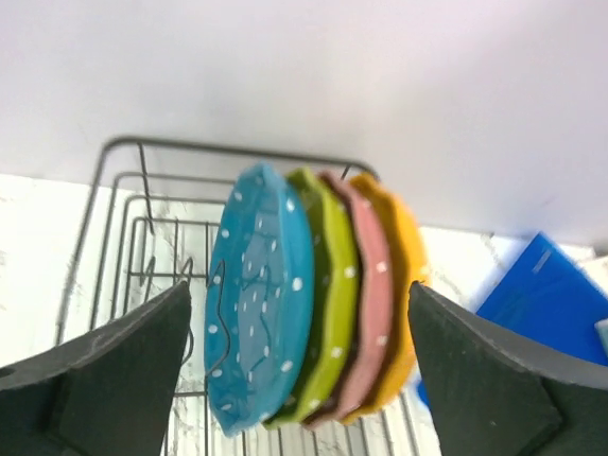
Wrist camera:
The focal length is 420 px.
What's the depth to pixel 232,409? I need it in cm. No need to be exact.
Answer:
30
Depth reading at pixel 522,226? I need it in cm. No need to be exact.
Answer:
57
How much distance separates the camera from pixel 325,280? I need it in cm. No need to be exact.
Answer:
25
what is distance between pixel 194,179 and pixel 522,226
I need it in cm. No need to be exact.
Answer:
44
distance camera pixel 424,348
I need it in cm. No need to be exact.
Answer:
13
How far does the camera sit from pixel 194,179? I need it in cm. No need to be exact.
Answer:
43
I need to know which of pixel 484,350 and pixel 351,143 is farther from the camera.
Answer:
pixel 351,143
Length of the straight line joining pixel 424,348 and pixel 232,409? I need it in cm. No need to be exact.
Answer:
21
